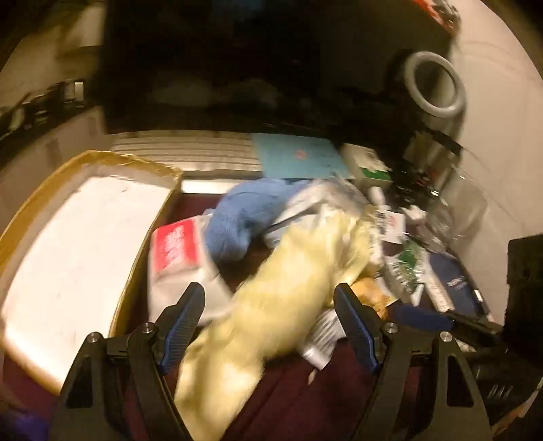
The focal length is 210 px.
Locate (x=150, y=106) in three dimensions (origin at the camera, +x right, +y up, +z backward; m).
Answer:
(-0.218, 0.225, -0.286)

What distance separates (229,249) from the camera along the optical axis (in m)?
0.168

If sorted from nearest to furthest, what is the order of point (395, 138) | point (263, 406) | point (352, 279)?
1. point (263, 406)
2. point (352, 279)
3. point (395, 138)

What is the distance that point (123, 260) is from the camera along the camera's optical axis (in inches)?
6.69

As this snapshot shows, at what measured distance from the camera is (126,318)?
128mm

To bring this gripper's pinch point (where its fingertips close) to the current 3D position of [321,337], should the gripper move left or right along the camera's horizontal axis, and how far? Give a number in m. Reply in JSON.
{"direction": "right", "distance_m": 0.043}

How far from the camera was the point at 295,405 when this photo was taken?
11.3cm

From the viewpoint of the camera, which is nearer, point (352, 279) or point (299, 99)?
point (352, 279)

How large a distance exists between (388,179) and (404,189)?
0.157ft

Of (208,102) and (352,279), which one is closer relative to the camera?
(352,279)

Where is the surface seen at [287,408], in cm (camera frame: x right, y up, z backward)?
(1.3, -13.0, -11.1)

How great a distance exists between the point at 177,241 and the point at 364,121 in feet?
1.397

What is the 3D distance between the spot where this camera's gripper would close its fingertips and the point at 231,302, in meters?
0.034

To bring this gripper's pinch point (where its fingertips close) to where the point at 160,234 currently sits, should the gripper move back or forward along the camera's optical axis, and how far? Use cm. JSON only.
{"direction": "forward", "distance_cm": 3.0}

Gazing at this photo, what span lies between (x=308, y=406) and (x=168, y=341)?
12.2 centimetres

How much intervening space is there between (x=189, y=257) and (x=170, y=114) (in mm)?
308

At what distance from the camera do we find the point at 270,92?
0.321 metres

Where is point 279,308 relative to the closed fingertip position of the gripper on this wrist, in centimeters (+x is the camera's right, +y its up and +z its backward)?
(0.7, -1.8, -0.4)

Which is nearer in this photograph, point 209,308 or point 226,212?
point 209,308

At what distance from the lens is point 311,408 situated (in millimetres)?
112

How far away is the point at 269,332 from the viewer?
0.420 ft

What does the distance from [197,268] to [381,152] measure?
42.7 centimetres

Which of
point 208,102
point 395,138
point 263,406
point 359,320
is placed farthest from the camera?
point 395,138

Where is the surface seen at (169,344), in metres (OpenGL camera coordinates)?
(-0.038, -0.043, -0.063)

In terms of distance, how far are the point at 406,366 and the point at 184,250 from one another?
15.5cm

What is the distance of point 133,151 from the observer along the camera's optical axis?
0.273 metres

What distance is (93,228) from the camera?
180 mm
